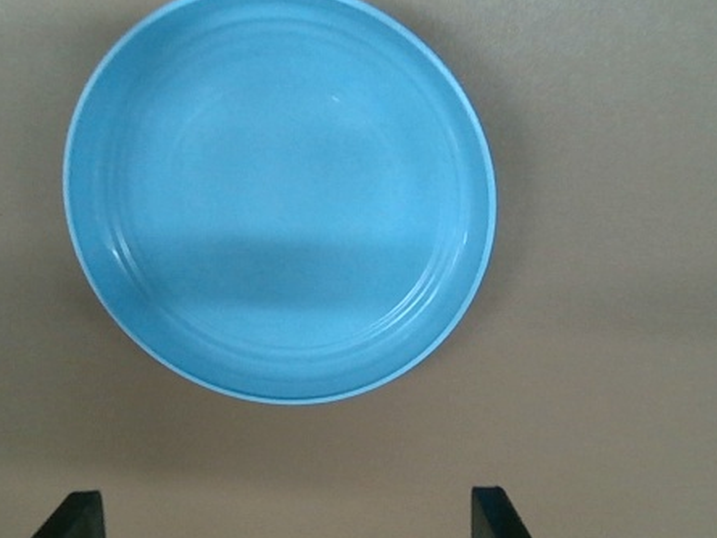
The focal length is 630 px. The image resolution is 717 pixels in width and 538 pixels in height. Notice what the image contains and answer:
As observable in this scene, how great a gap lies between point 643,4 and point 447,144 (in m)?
0.098

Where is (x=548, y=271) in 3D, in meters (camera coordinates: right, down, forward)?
(0.092, 0.001, 0.308)

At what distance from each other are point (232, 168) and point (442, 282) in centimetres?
11.4

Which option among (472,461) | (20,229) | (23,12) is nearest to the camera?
(23,12)

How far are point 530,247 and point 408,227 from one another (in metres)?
0.060

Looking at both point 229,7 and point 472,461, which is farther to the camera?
point 472,461

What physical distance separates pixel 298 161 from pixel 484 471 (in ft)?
0.658

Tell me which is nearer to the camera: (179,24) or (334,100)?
(179,24)

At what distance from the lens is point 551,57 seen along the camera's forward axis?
0.897 ft

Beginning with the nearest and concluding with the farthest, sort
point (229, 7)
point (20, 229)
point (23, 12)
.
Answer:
point (229, 7), point (23, 12), point (20, 229)

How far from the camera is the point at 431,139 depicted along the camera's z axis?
0.281 meters

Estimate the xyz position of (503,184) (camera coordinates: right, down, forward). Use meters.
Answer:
(0.068, -0.040, 0.294)

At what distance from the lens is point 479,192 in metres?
0.275

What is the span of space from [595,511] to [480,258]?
0.181 meters

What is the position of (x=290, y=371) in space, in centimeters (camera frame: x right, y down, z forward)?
(-3.5, 5.3, 32.1)

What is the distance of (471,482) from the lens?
0.357 m

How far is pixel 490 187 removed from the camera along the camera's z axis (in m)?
0.268

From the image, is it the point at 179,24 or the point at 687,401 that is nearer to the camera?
the point at 179,24

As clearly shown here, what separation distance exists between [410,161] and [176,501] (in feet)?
0.826

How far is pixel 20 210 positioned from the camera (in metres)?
0.314

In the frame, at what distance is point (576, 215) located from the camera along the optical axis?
0.976ft

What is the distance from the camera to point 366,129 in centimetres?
28.4

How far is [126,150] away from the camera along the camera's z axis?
0.952 feet
